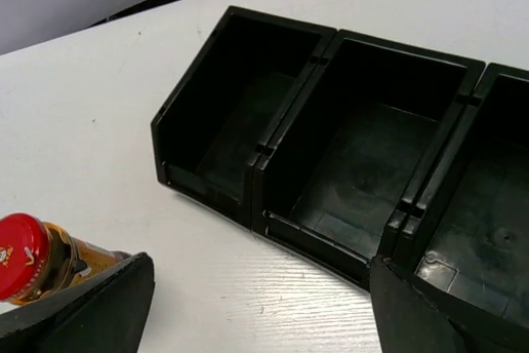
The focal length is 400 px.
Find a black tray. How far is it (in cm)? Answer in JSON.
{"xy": [214, 123], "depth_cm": 42.2}
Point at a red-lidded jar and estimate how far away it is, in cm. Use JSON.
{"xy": [28, 259], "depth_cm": 28.1}
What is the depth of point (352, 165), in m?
0.37
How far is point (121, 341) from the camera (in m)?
0.12
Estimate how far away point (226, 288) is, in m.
0.37
